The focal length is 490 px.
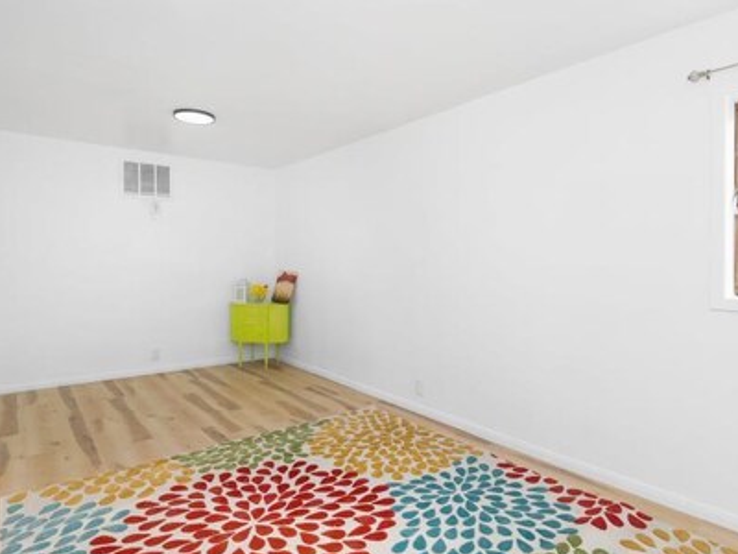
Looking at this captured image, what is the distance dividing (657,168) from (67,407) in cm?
472

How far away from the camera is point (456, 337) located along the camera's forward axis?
371cm

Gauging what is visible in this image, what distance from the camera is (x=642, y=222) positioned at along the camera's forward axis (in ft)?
8.43

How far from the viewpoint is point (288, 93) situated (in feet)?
11.4

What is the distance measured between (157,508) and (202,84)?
2553mm

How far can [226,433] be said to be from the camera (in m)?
3.65

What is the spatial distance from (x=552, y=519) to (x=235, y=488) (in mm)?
1668

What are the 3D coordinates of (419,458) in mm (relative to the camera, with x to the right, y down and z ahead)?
(329, 1140, 3115)

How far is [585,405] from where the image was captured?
2.87 metres

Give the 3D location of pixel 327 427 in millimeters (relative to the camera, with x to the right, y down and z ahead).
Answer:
(-295, 1112, 3706)

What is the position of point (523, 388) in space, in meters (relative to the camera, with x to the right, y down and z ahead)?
(1.02, 0.73, 3.22)

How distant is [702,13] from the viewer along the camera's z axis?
7.44 feet

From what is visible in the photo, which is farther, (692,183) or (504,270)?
(504,270)

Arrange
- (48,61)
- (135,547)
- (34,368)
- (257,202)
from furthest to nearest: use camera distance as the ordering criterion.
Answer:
(257,202), (34,368), (48,61), (135,547)

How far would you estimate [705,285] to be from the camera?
234 cm

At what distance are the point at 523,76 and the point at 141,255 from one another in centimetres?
422

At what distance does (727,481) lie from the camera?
2.28 meters

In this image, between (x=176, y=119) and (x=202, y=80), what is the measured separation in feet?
3.25

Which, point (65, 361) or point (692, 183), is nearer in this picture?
point (692, 183)

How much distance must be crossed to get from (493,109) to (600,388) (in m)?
1.95

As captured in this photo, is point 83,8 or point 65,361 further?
point 65,361

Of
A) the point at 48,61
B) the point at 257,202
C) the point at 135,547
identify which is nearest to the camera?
the point at 135,547

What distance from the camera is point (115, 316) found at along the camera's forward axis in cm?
526
